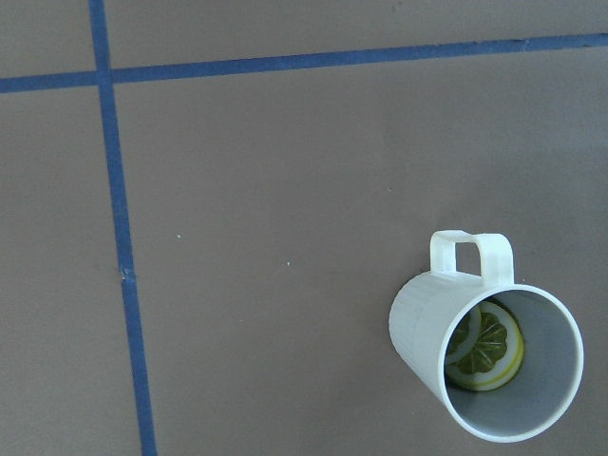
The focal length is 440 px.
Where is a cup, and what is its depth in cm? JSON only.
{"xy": [514, 412], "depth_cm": 25.3}
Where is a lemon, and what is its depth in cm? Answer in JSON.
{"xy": [492, 361], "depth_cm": 28.1}
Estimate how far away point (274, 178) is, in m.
0.306
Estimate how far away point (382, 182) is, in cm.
31.4
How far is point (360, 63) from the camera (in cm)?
31.0
